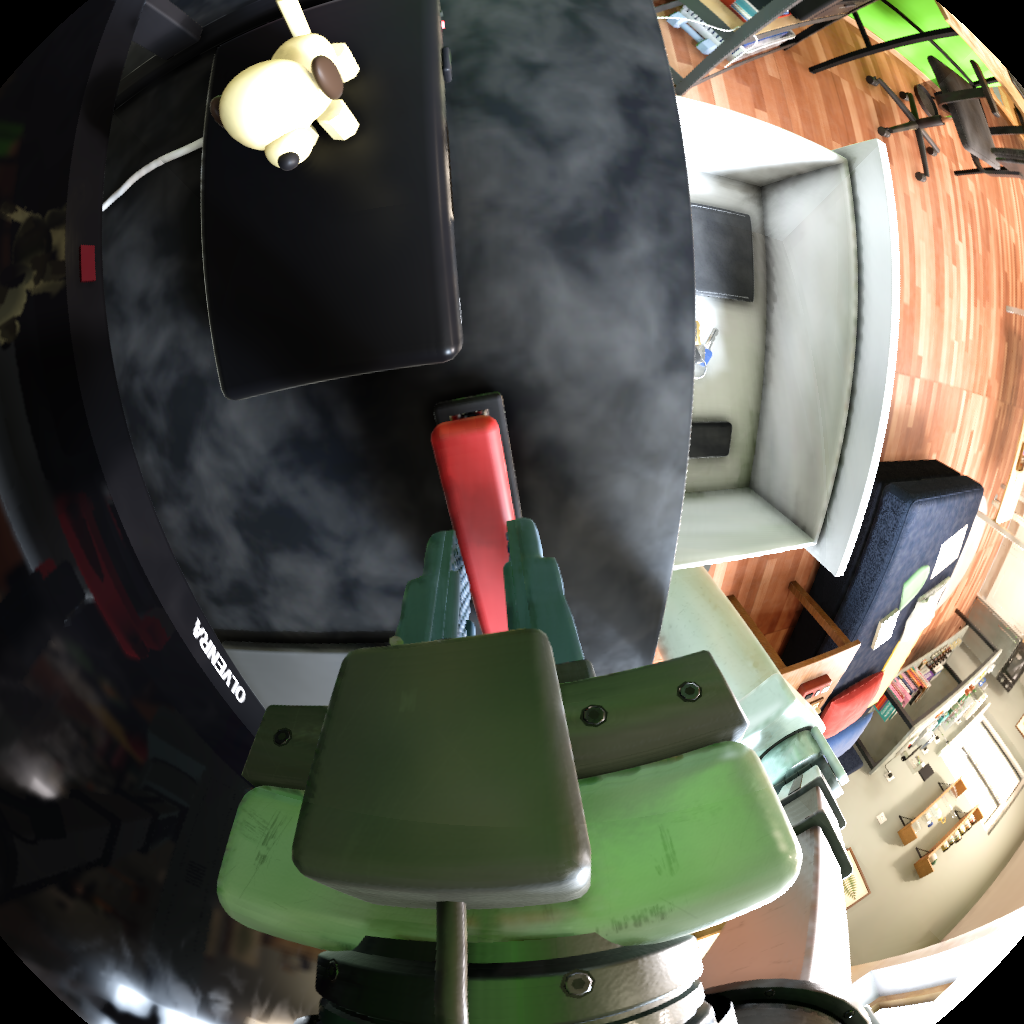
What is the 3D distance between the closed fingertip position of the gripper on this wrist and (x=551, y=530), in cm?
9.4

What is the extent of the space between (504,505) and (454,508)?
0.83 inches

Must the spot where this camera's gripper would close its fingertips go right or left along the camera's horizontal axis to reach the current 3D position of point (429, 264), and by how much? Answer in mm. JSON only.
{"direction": "left", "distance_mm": 23}

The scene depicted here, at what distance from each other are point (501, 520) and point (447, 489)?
2.7 cm

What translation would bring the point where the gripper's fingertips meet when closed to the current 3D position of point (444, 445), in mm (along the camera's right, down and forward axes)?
(-17, -43, -3)

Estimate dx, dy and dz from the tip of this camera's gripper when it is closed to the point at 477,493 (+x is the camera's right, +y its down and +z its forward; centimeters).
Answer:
(-0.4, -2.4, 0.7)

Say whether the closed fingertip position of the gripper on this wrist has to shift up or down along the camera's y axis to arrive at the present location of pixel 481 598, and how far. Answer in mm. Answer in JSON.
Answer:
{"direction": "down", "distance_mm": 25}

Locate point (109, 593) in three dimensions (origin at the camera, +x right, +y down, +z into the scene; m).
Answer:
(-0.156, 0.032, 0.097)

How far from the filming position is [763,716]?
59.6 cm

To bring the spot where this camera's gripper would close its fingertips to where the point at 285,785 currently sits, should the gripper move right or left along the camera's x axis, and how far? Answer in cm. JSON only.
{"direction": "left", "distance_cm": 3.2}

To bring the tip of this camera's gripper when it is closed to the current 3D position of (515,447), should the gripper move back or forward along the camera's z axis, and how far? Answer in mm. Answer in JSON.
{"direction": "forward", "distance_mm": 62}

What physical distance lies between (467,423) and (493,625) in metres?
0.103

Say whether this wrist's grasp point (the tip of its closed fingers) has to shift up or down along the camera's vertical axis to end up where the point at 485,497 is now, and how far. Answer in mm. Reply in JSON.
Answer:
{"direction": "up", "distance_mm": 23}

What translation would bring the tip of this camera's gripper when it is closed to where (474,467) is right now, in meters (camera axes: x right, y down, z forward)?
(-0.005, -0.035, 0.002)

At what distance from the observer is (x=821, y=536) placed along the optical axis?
1.184ft

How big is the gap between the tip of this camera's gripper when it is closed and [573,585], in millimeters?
125

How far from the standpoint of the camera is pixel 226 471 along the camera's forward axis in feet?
0.688

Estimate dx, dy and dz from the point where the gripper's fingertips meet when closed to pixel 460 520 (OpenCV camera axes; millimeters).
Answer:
(-12, -13, 13)

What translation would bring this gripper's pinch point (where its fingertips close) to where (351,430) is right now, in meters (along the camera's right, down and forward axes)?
(-0.079, -0.062, 0.050)

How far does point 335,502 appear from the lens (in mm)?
226
